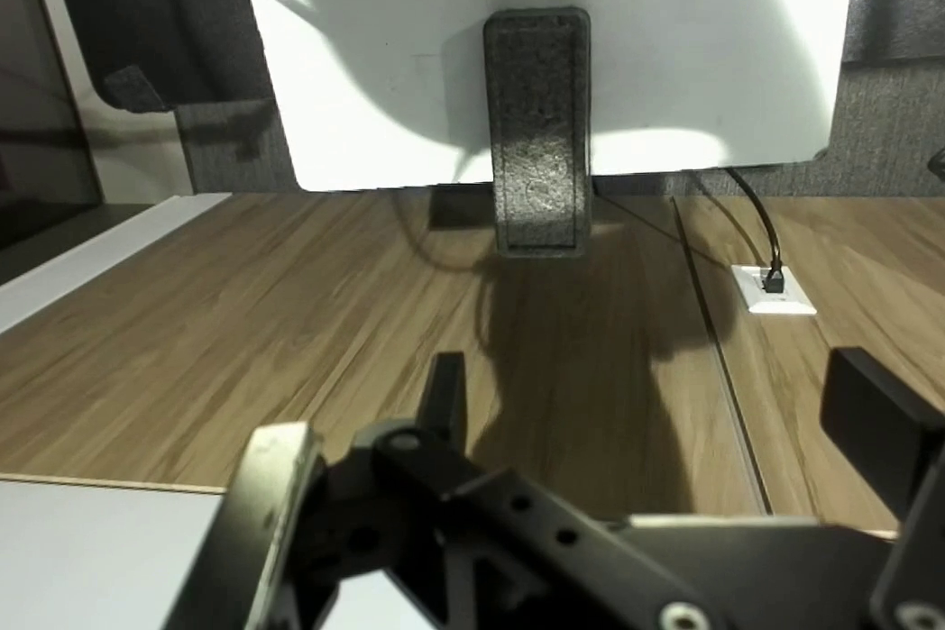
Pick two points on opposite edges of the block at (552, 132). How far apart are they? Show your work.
Real size ~ 5.0 cm
Edge pixels: (489, 132), (589, 132)
Size in pixels = 589 - 489 = 100 px
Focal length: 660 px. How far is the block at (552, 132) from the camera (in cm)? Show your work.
Depth = focal length * real size / size in pixels = 660 * 5.0 / 100 = 33.0 cm
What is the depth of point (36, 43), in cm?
131.1
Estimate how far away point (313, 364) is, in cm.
75.0
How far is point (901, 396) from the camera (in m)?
0.13
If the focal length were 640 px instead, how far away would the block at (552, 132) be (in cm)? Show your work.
Depth = focal length * real size / size in pixels = 640 * 5.0 / 100 = 32.0 cm
